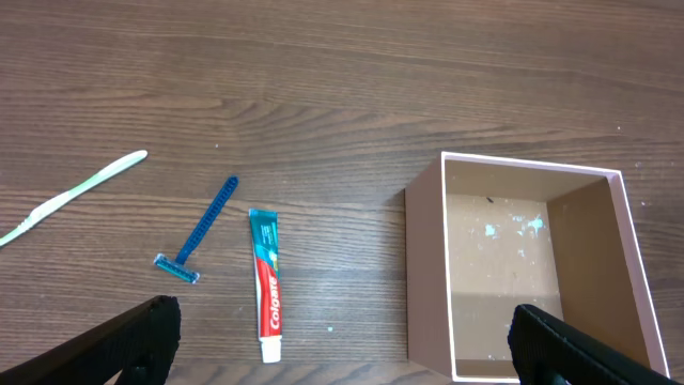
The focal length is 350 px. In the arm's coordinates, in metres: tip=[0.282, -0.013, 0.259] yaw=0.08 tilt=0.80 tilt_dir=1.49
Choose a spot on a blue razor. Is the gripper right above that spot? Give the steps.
Blue razor: pixel (200, 235)
Going straight down, the gripper lands at: (297, 314)
Error right in the image ~ -0.101 m
Error up in the image ~ 0.072 m
Image right, in the arm's axes = (cos(yaw), sin(yaw)) = (cos(0.08), sin(0.08)) = (0.997, 0.080)
Image up, in the arm's axes = (-sin(yaw), cos(yaw)) = (-0.080, 0.997)
Move = error right * image right + error up * image up = -0.101 * (0.997, 0.080) + 0.072 * (-0.080, 0.997) = (-0.106, 0.064) m
New position = tip + move = (0.282, -0.013) + (-0.106, 0.064) = (0.176, 0.051) m
Distance to move = sqrt((-0.106)**2 + 0.064**2) = 0.124 m
Lined up (within 0.02 m)? 0.124 >= 0.02, so no
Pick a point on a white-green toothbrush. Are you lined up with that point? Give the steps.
White-green toothbrush: pixel (66, 197)
Going straight down, the gripper lands at: (297, 314)
Error right in the image ~ -0.234 m
Error up in the image ~ 0.106 m
Image right, in the arm's axes = (cos(yaw), sin(yaw)) = (cos(0.08), sin(0.08)) = (0.997, 0.080)
Image up, in the arm's axes = (-sin(yaw), cos(yaw)) = (-0.080, 0.997)
Move = error right * image right + error up * image up = -0.234 * (0.997, 0.080) + 0.106 * (-0.080, 0.997) = (-0.242, 0.087) m
New position = tip + move = (0.282, -0.013) + (-0.242, 0.087) = (0.040, 0.074) m
Distance to move = sqrt((-0.242)**2 + 0.087**2) = 0.257 m
Lined up (within 0.02 m)? 0.257 >= 0.02, so no
